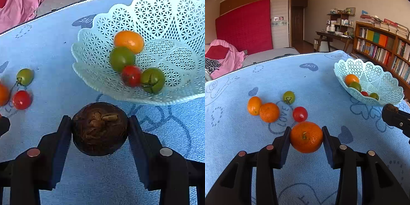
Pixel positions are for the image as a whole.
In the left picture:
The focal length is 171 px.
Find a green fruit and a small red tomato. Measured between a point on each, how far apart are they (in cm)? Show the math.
Green fruit: pixel (121, 58), depth ≈ 21.1 cm
Small red tomato: pixel (131, 75), depth ≈ 19.2 cm
Offset in the image plane ≈ 2.3 cm
Depth offset = 21.1 − 19.2 = 1.9 cm
Straight-line distance = √(offset in the image plane² + depth offset²) = √(2.3² + 1.9²) = 3.0 cm
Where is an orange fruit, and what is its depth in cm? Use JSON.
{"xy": [128, 41], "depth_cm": 22.9}
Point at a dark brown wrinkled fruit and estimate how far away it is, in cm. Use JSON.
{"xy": [99, 128], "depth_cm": 10.4}
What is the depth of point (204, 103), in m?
0.161
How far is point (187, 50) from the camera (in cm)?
21.8
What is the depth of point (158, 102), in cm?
12.2
